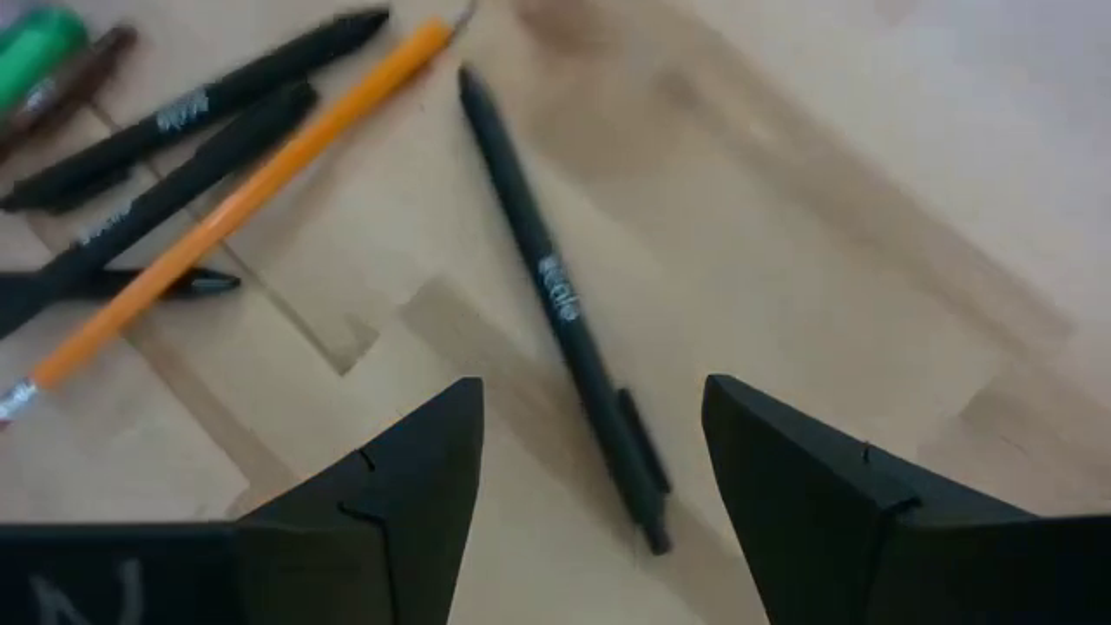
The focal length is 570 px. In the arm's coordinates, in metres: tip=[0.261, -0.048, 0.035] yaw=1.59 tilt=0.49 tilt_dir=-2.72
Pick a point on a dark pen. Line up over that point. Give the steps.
Dark pen: pixel (631, 453)
Where the gripper would land: (627, 394)
Gap right in the picture ≈ 0.001 m
Gap up in the picture ≈ -0.016 m
Picture right, in the arm's axes = (cos(yaw), sin(yaw)) = (cos(1.59), sin(1.59)) = (-0.019, 1.000)
Picture up, in the arm's axes = (-sin(yaw), cos(yaw)) = (-1.000, -0.019)
Move = gap right × picture right + gap up × picture up = 0.001 × (-0.019, 1.000) + (-0.016) × (-1.000, -0.019) = (0.016, 0.001) m
New position = tip + move = (0.261, -0.048) + (0.016, 0.001) = (0.277, -0.047) m
Length of the move = √(0.016² + 0.001²) = 0.016 m
Lined up before moving (within 0.02 m)? 0.016 < 0.02, so yes
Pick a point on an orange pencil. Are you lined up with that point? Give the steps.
Orange pencil: pixel (429, 40)
Where the gripper would land: (627, 394)
Gap right in the picture ≈ -0.057 m
Gap up in the picture ≈ 0.103 m
Picture right, in the arm's axes = (cos(yaw), sin(yaw)) = (cos(1.59), sin(1.59)) = (-0.019, 1.000)
Picture up, in the arm's axes = (-sin(yaw), cos(yaw)) = (-1.000, -0.019)
Move = gap right × picture right + gap up × picture up = -0.057 × (-0.019, 1.000) + 0.103 × (-1.000, -0.019) = (-0.102, -0.059) m
New position = tip + move = (0.261, -0.048) + (-0.102, -0.059) = (0.159, -0.107) m
Length of the move = √((-0.102)² + (-0.059)²) = 0.118 m
Lined up (within 0.02 m)? 0.118 ≥ 0.02, so no
